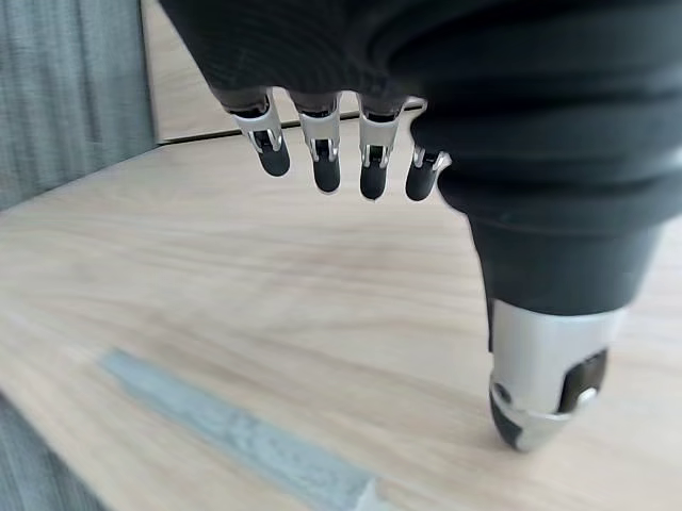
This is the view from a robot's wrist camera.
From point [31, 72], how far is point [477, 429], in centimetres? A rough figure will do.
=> 77cm
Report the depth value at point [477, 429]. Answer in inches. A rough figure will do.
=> 5in
